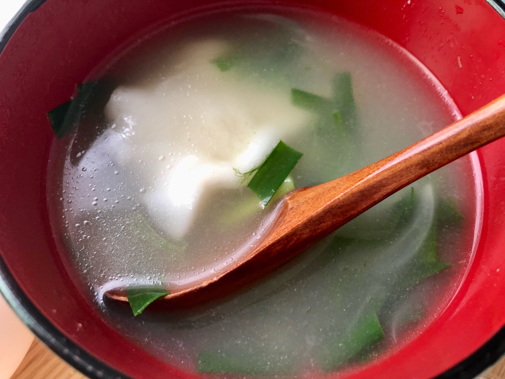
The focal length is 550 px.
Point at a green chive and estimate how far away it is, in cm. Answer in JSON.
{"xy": [273, 171], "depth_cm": 12.4}
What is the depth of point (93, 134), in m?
0.131
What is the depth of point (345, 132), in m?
0.133
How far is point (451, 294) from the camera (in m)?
0.121
